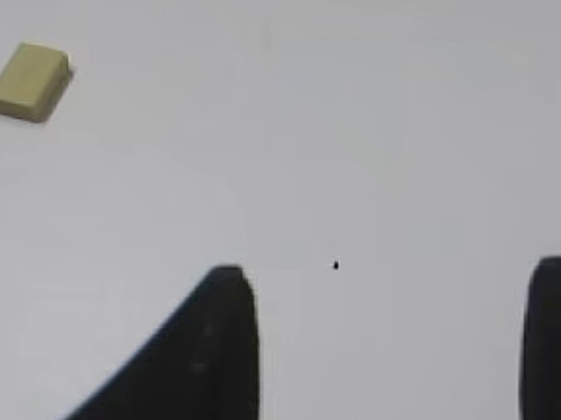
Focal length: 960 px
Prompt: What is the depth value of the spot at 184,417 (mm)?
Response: That's 87 mm.

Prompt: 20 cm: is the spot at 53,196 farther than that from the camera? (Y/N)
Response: Y

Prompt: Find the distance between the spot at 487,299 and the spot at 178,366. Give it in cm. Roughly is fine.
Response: About 27 cm.

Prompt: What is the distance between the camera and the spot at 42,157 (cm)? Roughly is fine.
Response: It's 40 cm away.

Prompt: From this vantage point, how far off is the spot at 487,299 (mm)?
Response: The camera is 354 mm from the spot at 487,299.

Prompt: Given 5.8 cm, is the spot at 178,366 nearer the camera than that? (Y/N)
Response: N

